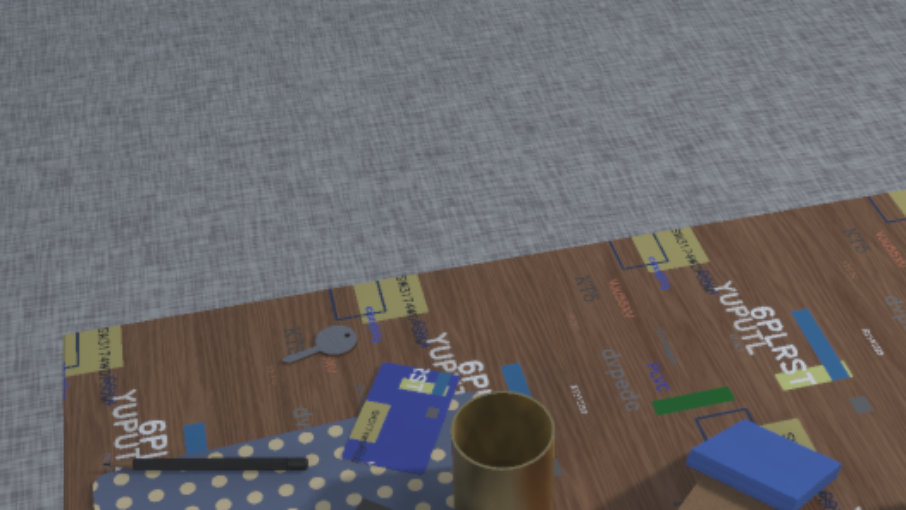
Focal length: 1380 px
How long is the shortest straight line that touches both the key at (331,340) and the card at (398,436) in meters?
0.027 meters
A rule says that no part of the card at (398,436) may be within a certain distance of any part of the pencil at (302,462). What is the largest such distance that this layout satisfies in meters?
0.021 meters
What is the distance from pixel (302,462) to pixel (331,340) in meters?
0.113 meters
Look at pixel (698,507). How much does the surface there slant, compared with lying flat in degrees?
0°
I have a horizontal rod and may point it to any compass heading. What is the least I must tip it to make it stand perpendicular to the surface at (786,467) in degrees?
59°
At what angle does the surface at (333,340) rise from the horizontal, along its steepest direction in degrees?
0°
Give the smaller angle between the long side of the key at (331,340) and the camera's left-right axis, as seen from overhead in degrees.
48°
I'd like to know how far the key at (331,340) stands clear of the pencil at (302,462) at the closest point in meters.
0.087 meters
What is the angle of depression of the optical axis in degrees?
41°
